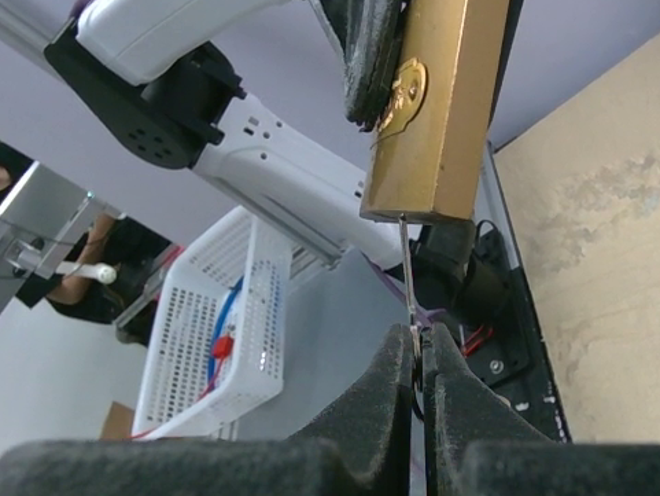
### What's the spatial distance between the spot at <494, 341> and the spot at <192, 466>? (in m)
0.593

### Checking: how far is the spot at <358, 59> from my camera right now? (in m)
0.141

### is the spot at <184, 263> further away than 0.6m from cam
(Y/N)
Y

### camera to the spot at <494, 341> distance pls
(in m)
0.594

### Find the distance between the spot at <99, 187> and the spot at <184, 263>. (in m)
0.196

